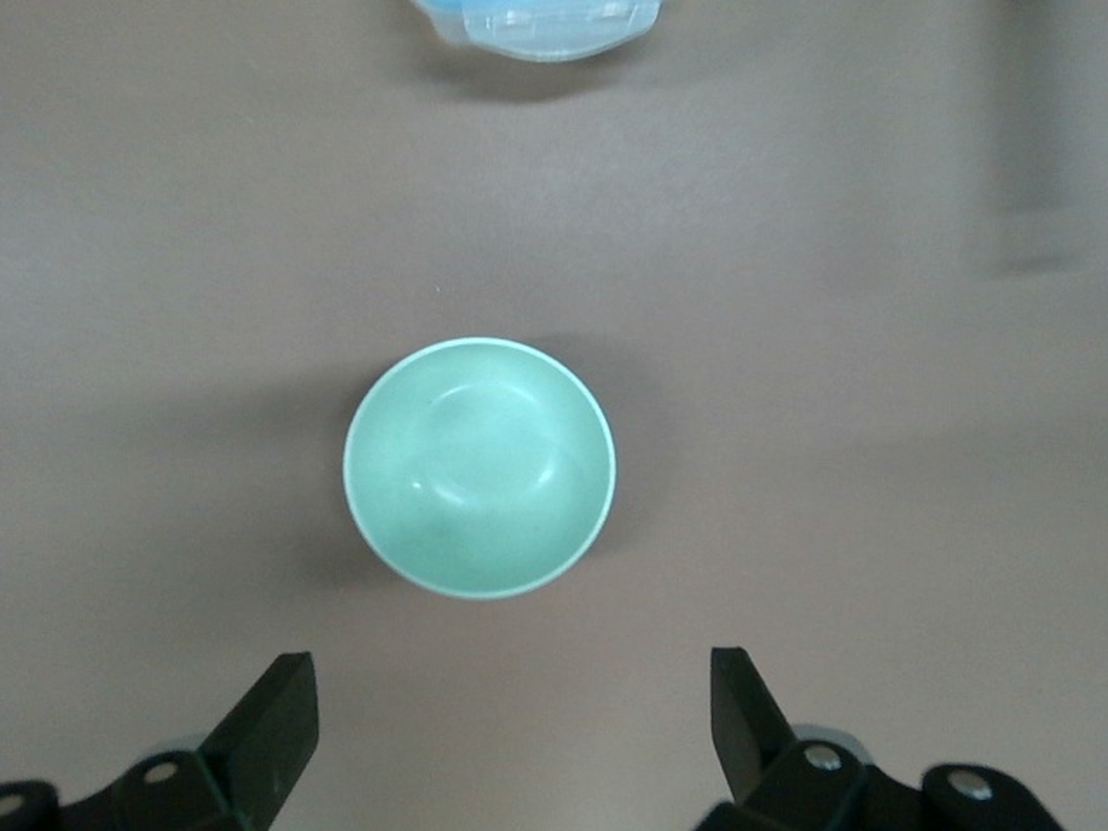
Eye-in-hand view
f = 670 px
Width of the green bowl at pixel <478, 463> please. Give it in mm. Probably around 137 millimeters.
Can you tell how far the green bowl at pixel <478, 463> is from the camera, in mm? Estimated at 367 millimeters.
